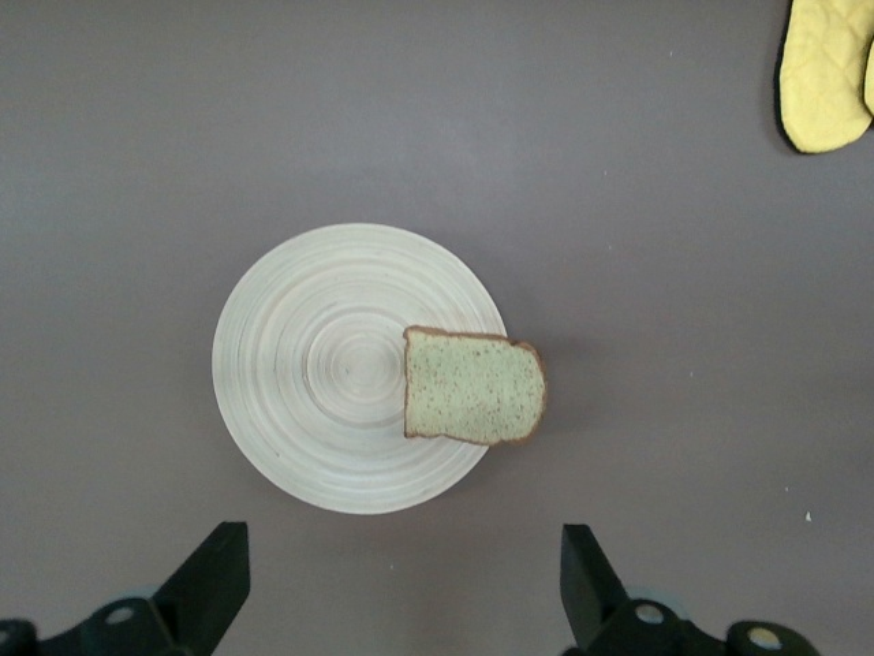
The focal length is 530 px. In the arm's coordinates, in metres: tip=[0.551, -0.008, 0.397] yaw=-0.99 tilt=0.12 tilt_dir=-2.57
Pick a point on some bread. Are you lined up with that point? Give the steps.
Bread: at (474, 386)
Spot straight below the gripper: (431, 319)
Offset right in the image ≈ 0.041 m
Offset up in the image ≈ -0.061 m
Image right, in the arm's axes = (cos(yaw), sin(yaw)) = (cos(-0.99), sin(-0.99)) = (0.549, -0.836)
Image up, in the arm's axes = (-sin(yaw), cos(yaw)) = (0.836, 0.549)
Move = offset right * image right + offset up * image up = 0.041 * (0.549, -0.836) + (-0.061) * (0.836, 0.549) = (-0.028, -0.068) m
Target = tip + move = (0.551, -0.008) + (-0.028, -0.068) = (0.523, -0.076) m
Distance to move = sqrt((-0.028)^2 + (-0.068)^2) = 0.074 m
Lined up (within 0.02 m)? 0.074 >= 0.02, so no
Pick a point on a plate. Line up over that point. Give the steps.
Plate: at (307, 347)
Spot straight below the gripper: (431, 319)
Offset right in the image ≈ -0.127 m
Offset up in the image ≈ -0.026 m
Image right, in the arm's axes = (cos(yaw), sin(yaw)) = (cos(-0.99), sin(-0.99)) = (0.549, -0.836)
Image up, in the arm's axes = (-sin(yaw), cos(yaw)) = (0.836, 0.549)
Move = offset right * image right + offset up * image up = -0.127 * (0.549, -0.836) + (-0.026) * (0.836, 0.549) = (-0.091, 0.092) m
Target = tip + move = (0.551, -0.008) + (-0.091, 0.092) = (0.460, 0.084) m
Distance to move = sqrt((-0.091)^2 + 0.092^2) = 0.129 m
Lined up before the move (within 0.02 m)? 0.129 >= 0.02, so no
